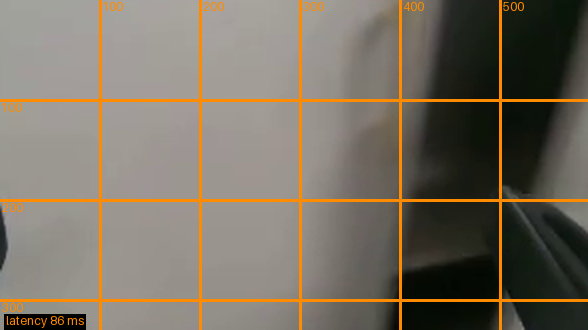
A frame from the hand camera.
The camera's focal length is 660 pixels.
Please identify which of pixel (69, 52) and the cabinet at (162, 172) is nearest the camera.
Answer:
pixel (69, 52)
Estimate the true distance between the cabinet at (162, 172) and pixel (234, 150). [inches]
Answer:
2
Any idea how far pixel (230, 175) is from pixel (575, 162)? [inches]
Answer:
10
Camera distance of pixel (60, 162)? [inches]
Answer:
18
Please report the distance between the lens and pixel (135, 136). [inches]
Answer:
18
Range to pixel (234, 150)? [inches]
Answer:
20
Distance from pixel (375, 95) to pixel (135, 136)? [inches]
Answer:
8
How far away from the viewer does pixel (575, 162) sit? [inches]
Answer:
19
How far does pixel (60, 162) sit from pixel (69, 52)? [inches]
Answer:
3
